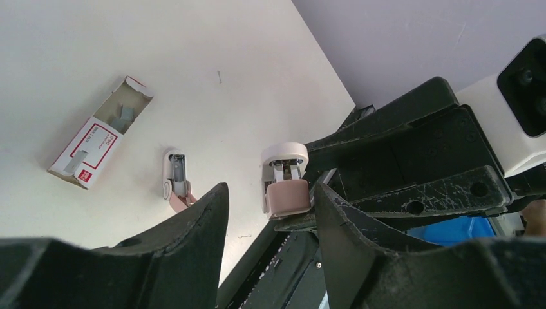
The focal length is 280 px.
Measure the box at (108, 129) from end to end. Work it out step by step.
Actual span ≈ 14.0 cm
Endpoints: (67, 181), (143, 86)
Span in the image = √((143 − 67)² + (181 − 86)²) = 122 px
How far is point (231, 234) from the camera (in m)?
0.38
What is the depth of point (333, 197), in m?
0.12
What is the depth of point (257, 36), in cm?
51.2
